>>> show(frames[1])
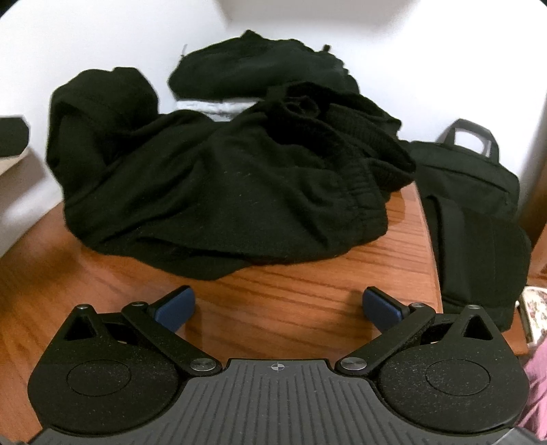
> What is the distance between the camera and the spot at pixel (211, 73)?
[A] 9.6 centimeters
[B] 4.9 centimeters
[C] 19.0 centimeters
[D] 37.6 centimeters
[D]
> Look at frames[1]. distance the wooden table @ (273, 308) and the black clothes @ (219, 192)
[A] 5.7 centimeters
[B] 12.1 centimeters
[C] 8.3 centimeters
[C]
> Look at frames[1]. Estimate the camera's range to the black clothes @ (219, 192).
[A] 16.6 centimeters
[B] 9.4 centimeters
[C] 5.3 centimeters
[A]
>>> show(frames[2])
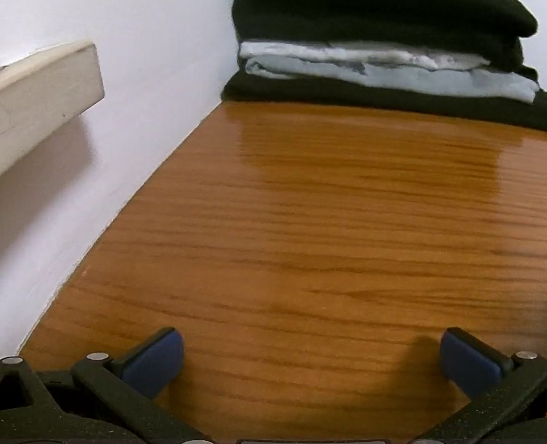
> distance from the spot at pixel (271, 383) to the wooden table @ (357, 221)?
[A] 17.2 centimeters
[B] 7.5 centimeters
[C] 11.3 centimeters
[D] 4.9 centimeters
[C]
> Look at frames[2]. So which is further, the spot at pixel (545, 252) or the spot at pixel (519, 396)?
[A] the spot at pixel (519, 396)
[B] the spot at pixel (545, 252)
[B]
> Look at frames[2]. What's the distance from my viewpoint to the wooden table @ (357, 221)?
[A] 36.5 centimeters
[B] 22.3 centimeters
[B]
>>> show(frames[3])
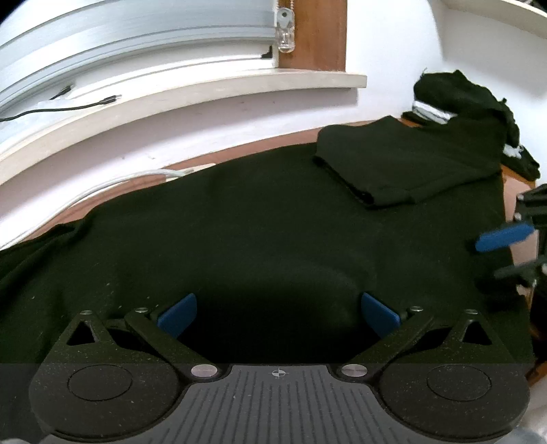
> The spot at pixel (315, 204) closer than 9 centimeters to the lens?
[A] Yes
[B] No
[B]
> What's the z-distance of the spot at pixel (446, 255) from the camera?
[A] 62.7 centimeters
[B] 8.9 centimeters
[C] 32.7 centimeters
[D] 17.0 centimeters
[D]
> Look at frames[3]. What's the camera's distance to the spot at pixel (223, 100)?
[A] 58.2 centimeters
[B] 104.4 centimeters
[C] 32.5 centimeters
[C]
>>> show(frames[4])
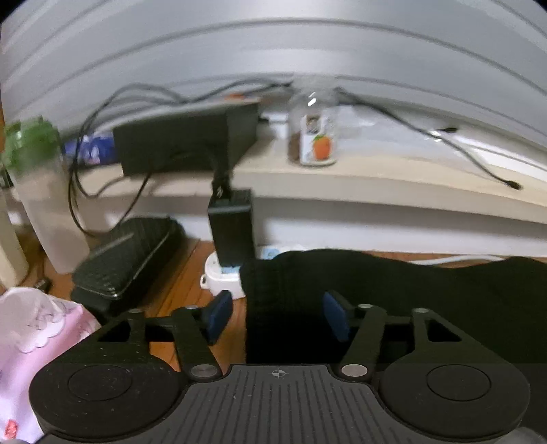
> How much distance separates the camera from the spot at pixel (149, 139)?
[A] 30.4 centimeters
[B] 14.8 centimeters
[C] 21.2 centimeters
[C]
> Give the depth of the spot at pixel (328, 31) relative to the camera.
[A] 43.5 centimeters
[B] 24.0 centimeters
[B]
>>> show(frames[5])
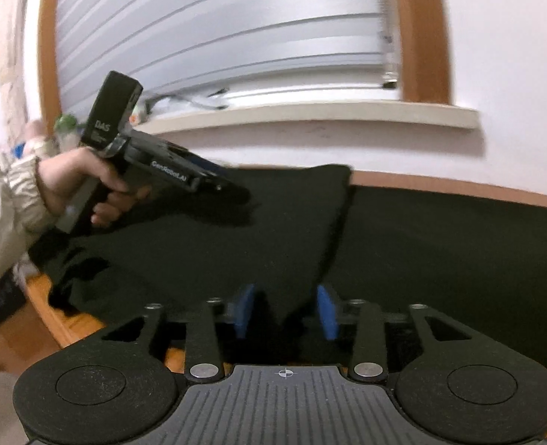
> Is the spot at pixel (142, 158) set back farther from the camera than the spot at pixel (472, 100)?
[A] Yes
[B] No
[B]
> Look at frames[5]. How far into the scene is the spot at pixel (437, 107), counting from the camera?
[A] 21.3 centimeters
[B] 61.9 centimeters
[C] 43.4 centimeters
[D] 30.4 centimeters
[D]
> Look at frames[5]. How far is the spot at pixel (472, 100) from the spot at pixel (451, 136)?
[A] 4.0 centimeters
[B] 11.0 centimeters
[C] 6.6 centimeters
[C]
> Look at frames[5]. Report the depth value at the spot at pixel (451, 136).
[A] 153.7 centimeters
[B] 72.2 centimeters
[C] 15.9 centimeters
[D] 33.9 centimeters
[D]
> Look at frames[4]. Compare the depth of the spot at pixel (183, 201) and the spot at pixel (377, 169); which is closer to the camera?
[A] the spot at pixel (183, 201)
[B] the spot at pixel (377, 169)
[B]
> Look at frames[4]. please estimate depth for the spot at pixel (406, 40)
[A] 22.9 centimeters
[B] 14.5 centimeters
[A]
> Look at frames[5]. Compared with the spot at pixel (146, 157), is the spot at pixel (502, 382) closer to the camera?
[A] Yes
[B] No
[A]
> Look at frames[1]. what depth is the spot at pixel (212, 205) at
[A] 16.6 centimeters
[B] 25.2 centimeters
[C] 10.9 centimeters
[A]
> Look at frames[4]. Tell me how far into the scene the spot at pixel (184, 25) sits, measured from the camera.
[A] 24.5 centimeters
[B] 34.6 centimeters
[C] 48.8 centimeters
[A]
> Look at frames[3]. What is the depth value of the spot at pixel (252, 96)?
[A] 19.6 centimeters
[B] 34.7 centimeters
[B]
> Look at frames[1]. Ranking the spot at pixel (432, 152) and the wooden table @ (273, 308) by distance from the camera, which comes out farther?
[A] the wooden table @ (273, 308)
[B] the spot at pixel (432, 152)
[B]
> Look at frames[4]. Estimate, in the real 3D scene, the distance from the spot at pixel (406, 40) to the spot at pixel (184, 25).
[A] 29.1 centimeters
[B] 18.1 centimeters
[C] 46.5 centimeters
[A]
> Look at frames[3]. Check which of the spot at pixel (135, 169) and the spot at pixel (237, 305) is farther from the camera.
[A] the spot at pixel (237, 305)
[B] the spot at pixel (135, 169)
[B]
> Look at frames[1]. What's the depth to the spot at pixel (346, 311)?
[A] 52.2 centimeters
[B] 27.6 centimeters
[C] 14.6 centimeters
[C]
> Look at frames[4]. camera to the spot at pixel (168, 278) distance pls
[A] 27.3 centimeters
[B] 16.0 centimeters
[A]
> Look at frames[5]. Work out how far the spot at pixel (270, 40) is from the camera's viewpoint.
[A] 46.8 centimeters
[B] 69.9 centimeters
[A]
